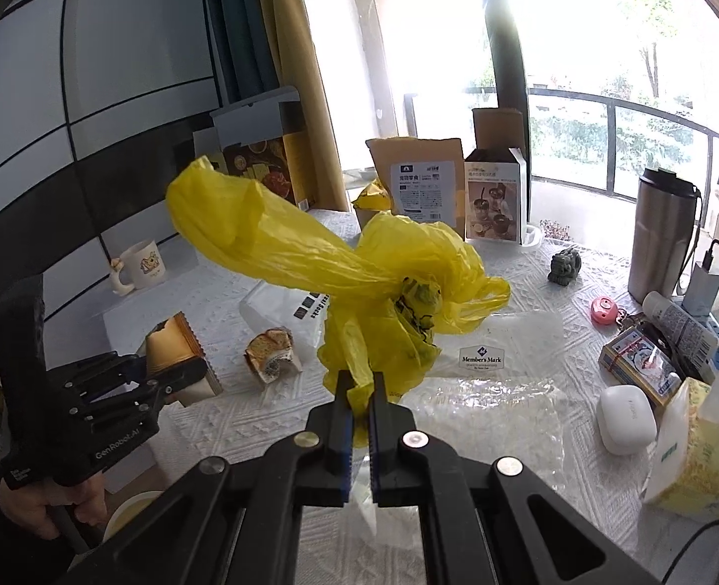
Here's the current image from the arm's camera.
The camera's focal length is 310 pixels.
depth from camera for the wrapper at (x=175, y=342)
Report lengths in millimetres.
About 195 millimetres
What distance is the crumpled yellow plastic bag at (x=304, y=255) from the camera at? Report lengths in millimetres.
About 109 millimetres
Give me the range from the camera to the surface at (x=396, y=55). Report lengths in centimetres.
About 184.8 centimetres
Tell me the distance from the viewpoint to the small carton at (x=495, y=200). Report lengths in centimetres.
About 41.6 centimetres
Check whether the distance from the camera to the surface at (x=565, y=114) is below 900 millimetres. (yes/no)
No
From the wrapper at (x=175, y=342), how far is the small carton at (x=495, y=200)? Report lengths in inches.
About 17.4 inches
